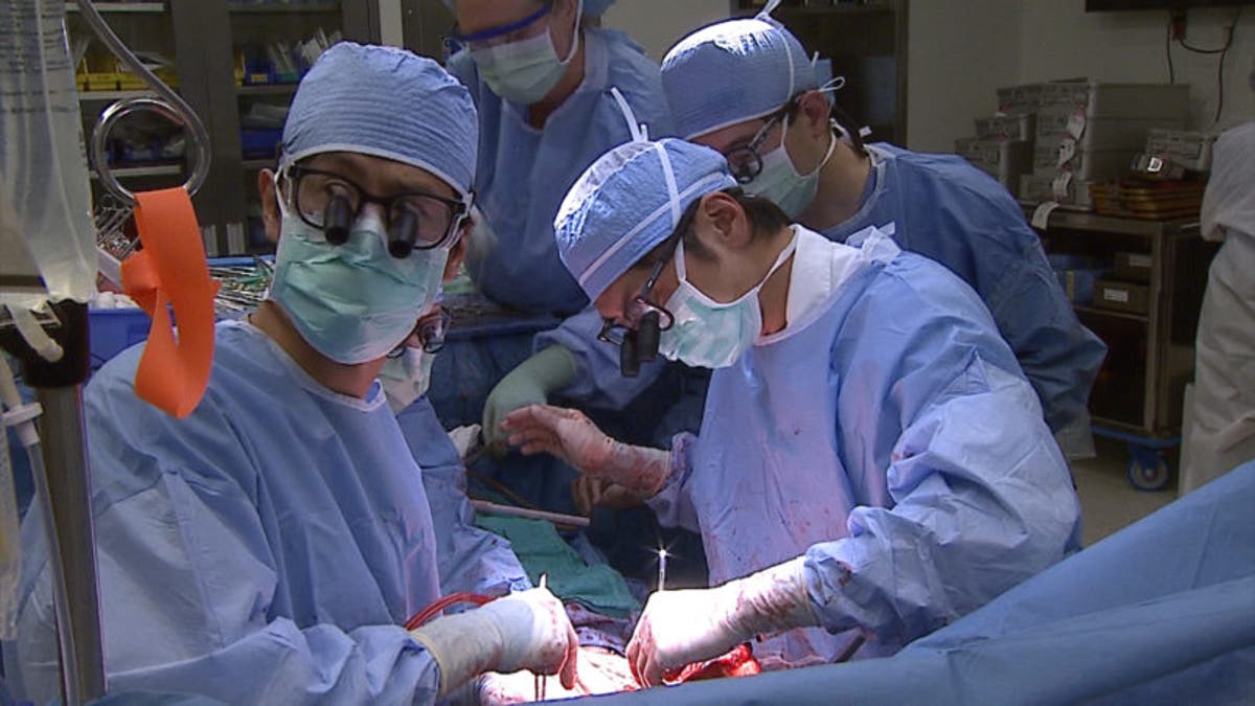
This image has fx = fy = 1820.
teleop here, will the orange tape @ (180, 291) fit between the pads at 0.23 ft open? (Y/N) Y
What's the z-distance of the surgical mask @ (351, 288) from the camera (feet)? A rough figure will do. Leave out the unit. 6
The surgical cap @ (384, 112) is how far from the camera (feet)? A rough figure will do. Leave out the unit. 6
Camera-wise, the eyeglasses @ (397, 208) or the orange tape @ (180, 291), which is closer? orange tape
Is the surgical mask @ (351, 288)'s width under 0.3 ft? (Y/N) N
